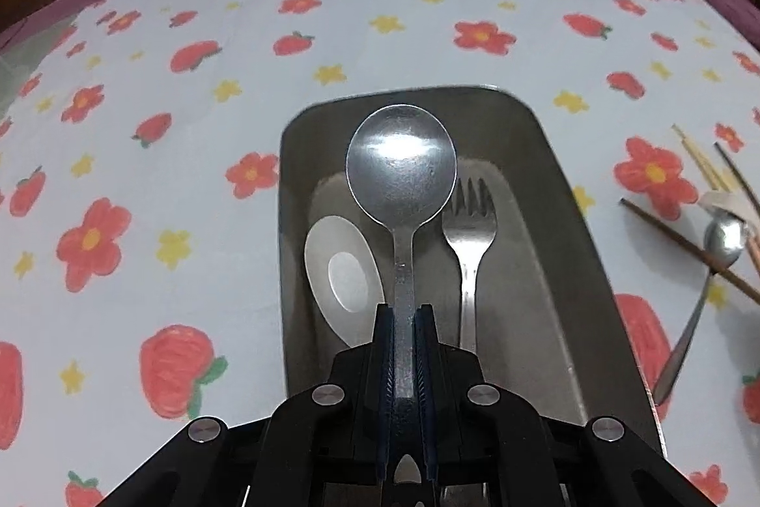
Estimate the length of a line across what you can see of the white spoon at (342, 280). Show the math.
Physical size ~ 3.0 cm
Opposite edges: (312, 291), (377, 269)
Size in pixels = sqrt((377 - 312)**2 + (291 - 269)**2) = 69 px
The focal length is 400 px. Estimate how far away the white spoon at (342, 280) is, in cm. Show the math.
Distance from the camera = focal length * physical size / size in pixels = 400 * 3.0 / 69 = 17.4 cm
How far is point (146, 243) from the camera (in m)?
0.205
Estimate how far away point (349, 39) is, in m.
0.311
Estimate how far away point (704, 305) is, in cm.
18.4
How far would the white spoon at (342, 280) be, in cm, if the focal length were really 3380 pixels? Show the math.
Distance from the camera = focal length * physical size / size in pixels = 3380 * 3.0 / 69 = 147.0 cm
